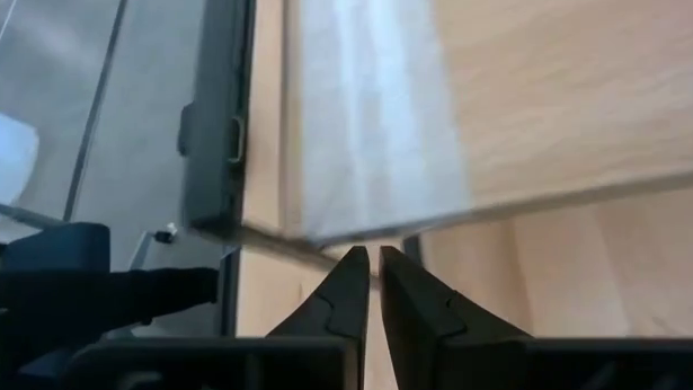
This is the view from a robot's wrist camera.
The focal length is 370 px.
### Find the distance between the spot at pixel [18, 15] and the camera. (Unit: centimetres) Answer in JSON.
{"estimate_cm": 324.8}

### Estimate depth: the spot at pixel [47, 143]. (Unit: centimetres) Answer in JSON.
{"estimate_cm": 229.5}

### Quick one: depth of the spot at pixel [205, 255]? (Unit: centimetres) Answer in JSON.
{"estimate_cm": 143.5}

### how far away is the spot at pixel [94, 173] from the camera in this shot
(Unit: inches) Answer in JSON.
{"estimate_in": 78.2}

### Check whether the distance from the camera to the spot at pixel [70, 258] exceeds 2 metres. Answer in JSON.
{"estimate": false}

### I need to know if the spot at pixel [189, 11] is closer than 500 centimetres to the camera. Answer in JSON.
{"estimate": true}

